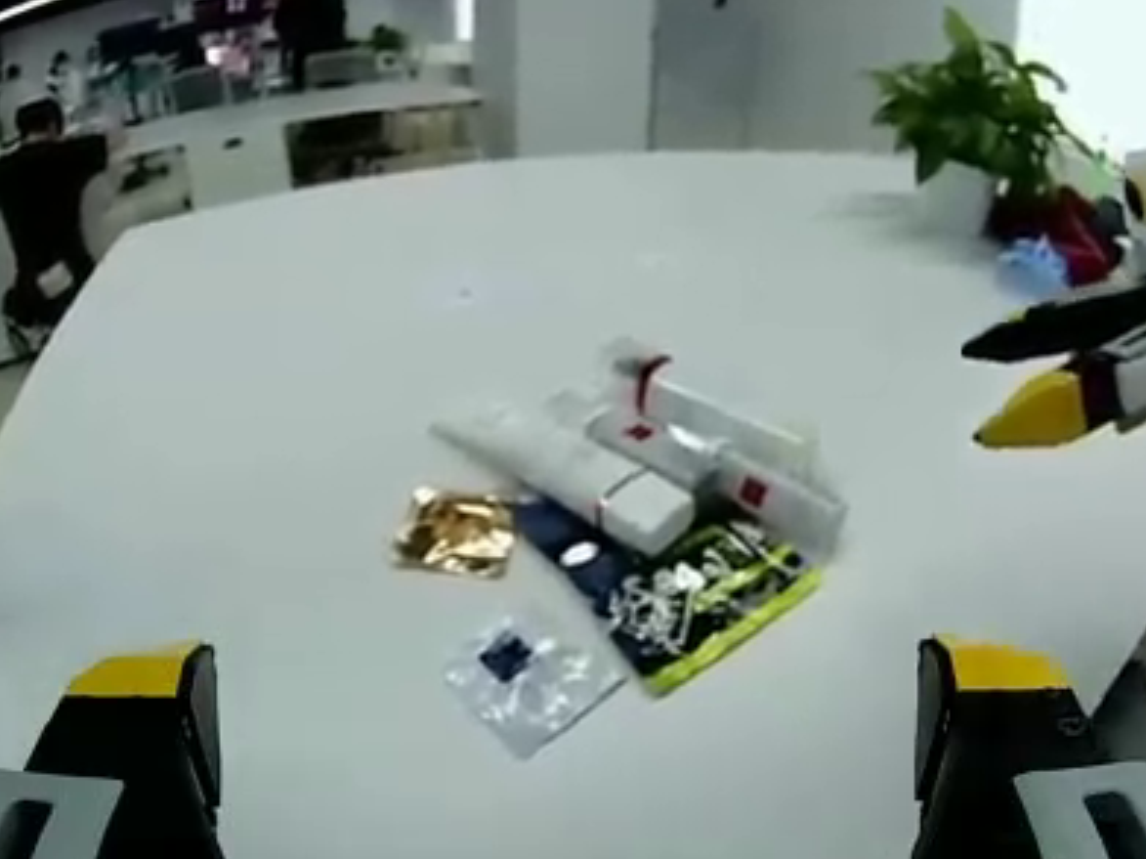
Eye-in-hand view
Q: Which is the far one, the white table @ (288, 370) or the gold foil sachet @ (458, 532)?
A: Looks like the white table.
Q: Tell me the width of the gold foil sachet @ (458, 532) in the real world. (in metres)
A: Best guess: 0.065m.
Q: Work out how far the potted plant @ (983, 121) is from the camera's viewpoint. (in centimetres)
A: 70.4cm, roughly.
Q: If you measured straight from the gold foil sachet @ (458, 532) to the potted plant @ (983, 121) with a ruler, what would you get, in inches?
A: 36.3in or so.
